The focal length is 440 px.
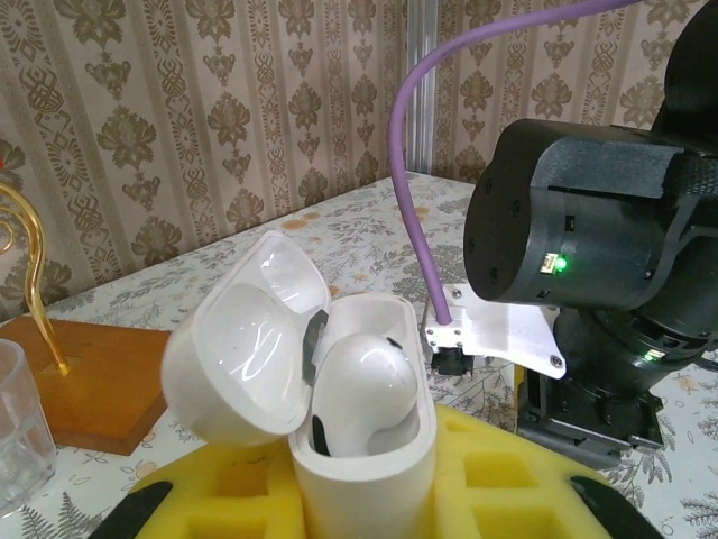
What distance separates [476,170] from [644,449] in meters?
0.728

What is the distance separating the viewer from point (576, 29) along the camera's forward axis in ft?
2.195

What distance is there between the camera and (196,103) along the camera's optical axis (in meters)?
0.571

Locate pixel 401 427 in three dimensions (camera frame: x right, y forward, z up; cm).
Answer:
(0.6, 6.6, -2.4)

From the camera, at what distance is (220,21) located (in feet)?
1.844

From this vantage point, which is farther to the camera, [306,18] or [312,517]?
[306,18]

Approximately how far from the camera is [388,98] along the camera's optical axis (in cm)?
84.2

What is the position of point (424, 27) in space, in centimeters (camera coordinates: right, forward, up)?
(11.6, 81.7, 45.7)

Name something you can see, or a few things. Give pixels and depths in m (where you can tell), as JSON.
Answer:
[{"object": "white charging case", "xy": [370, 449]}, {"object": "earbuds", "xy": [359, 376], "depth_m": 0.066}]

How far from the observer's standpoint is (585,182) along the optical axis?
0.147 meters

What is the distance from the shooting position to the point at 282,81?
657mm

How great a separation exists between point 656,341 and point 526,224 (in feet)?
0.323

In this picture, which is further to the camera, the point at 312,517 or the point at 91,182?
the point at 91,182

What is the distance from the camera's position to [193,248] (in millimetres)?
628

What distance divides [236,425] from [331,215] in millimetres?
665

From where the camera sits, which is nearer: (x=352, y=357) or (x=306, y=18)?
(x=352, y=357)

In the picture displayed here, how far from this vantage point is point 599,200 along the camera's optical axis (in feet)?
0.495

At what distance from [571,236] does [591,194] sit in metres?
0.018
